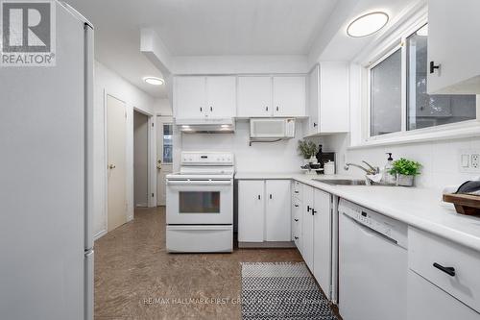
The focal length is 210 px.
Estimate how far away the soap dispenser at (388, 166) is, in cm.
166.4
